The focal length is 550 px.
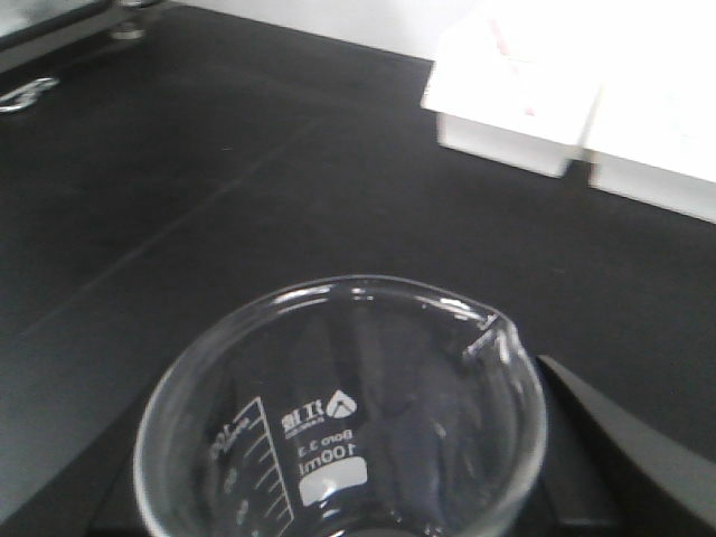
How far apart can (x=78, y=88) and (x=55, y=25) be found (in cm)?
8.6

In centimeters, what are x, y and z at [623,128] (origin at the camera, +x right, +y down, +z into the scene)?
(24.2, -11.1, 50.6)

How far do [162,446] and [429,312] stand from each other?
6.0cm

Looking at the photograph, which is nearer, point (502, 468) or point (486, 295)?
point (502, 468)

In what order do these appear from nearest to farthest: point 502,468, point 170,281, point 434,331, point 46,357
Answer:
point 502,468
point 434,331
point 46,357
point 170,281

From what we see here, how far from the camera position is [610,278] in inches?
17.79

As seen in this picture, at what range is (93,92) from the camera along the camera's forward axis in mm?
731

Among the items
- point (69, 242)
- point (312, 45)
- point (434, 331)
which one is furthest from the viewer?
point (312, 45)

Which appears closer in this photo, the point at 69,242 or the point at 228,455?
the point at 228,455

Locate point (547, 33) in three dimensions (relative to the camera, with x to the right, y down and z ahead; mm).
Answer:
(197, -224, 576)

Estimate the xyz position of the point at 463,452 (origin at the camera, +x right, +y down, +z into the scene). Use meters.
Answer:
(0.021, 0.040, 0.111)

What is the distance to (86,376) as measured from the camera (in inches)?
15.52

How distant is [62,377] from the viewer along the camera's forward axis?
394 millimetres

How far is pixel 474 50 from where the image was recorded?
0.584m

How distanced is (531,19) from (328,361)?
0.619 meters

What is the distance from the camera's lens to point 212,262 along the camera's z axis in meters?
0.480

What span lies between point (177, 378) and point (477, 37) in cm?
56.6

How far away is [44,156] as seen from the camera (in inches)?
24.20

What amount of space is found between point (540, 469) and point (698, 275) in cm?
44.8

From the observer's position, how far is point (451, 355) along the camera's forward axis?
4.60 inches

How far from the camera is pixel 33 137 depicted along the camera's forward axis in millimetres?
647

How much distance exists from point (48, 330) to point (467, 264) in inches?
13.19

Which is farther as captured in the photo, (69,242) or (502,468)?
(69,242)
